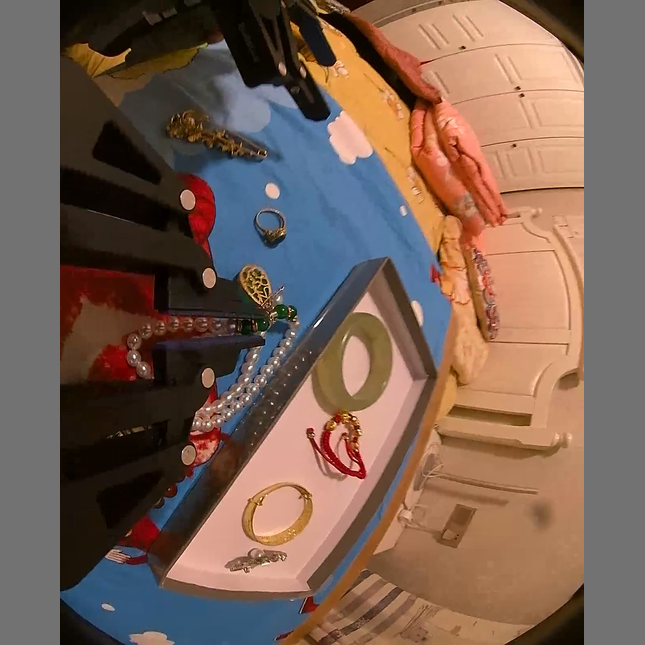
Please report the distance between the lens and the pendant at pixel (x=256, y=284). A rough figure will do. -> 6 inches
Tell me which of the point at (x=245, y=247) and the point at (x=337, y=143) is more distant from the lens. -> the point at (x=337, y=143)
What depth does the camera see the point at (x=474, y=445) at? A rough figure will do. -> 30 inches
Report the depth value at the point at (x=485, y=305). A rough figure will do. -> 29 inches
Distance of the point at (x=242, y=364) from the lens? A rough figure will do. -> 6 inches
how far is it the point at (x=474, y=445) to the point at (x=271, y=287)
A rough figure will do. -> 40 inches
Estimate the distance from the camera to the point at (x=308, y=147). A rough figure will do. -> 7 inches
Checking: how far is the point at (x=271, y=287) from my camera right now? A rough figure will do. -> 6 inches
